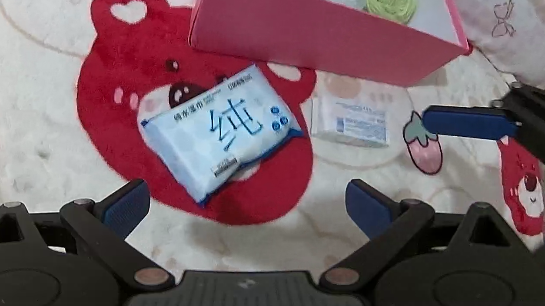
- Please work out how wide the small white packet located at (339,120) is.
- ~4.4 cm
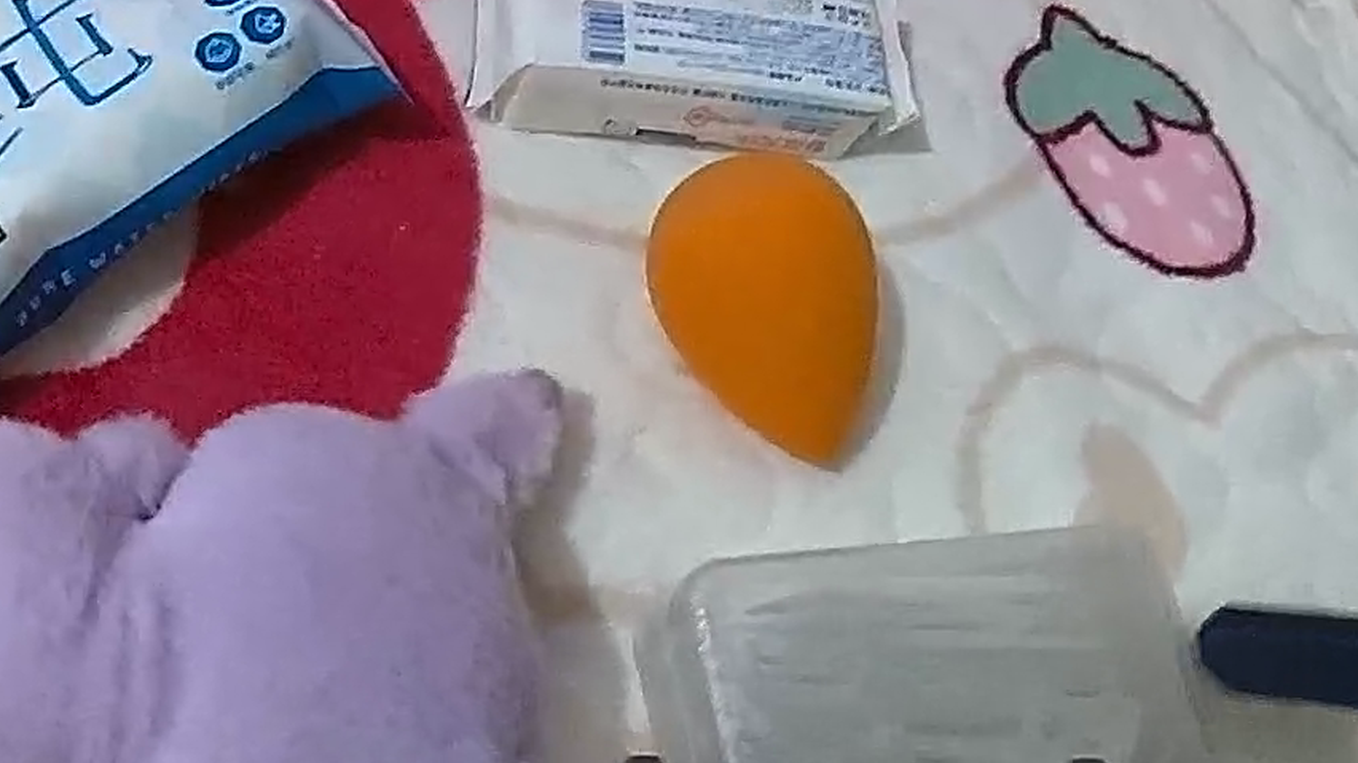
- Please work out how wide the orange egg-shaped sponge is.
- ~3.8 cm
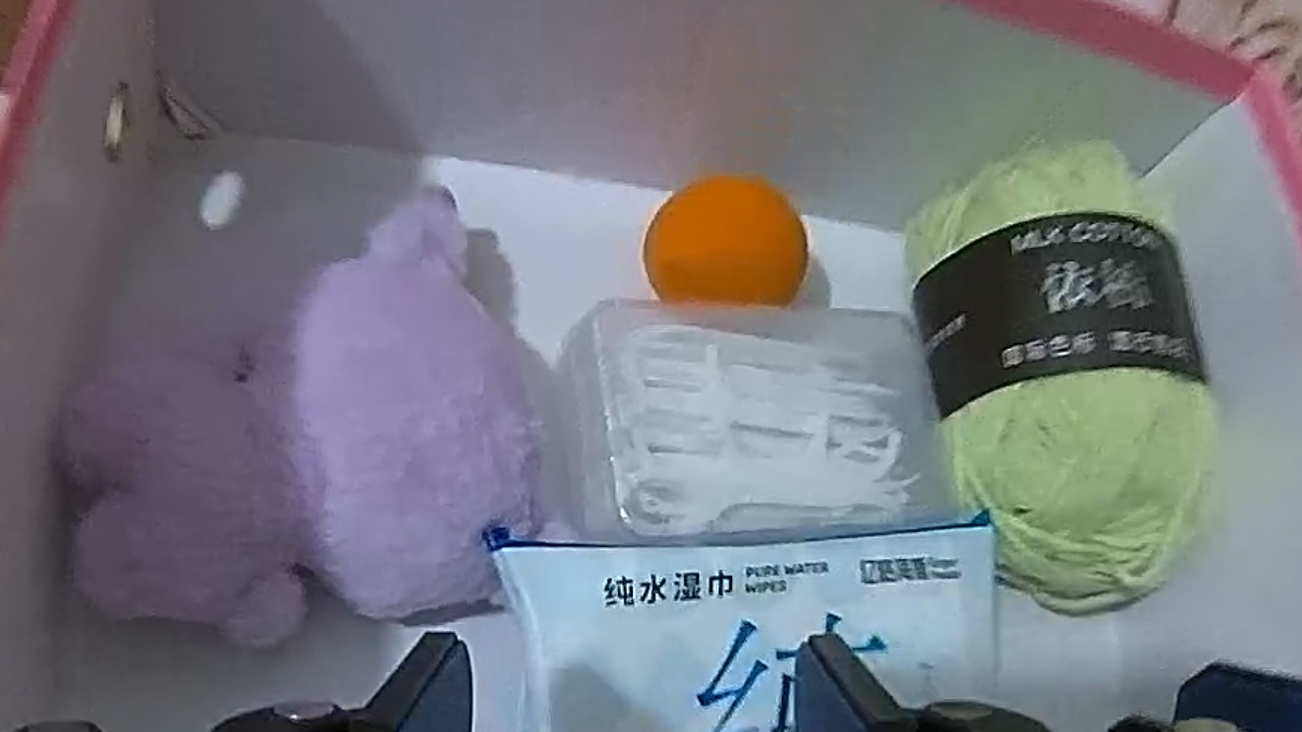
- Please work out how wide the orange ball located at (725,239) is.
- ~4.0 cm
